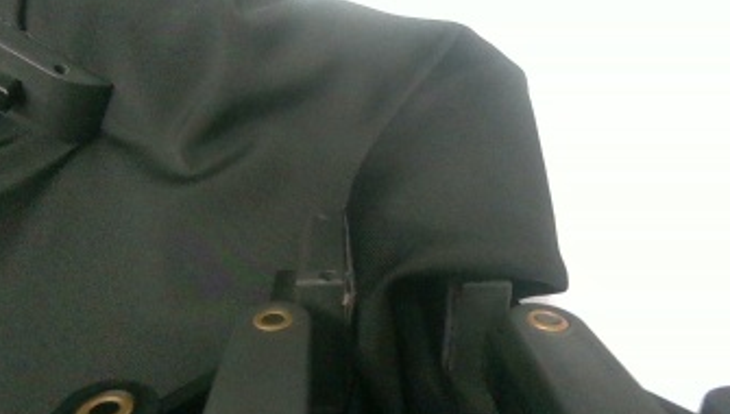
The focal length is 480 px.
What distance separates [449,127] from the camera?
0.100m

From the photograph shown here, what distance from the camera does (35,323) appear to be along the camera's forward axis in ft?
0.423

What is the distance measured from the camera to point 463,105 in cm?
10.2

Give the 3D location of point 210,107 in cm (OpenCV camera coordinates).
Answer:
(-4.5, -2.9, 13.6)

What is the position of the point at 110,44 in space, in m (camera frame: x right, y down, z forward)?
(-0.091, -0.058, 0.164)

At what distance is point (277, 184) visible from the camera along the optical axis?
0.405ft

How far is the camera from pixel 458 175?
0.313 ft

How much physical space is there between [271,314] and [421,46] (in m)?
0.073

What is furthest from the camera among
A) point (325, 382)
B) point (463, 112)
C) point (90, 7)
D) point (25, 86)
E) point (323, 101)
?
point (90, 7)

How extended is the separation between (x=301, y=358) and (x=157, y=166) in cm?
10.3

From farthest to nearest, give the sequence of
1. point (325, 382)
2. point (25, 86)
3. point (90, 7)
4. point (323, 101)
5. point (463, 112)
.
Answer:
point (90, 7) > point (25, 86) > point (323, 101) > point (463, 112) > point (325, 382)

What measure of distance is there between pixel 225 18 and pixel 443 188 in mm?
99

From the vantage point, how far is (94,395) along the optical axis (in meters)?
0.057

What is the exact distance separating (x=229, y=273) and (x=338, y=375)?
0.178 ft

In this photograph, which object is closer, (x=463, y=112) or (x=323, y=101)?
(x=463, y=112)

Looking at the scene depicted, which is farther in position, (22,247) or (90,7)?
(90,7)

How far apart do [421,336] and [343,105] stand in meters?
0.061

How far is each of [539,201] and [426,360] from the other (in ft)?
0.119

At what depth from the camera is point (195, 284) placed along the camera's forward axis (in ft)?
0.397

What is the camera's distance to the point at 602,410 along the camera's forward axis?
0.053m

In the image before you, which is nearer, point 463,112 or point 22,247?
point 463,112

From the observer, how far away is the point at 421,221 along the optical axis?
3.66 inches

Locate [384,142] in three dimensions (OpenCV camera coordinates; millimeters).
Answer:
(4, -14, 107)
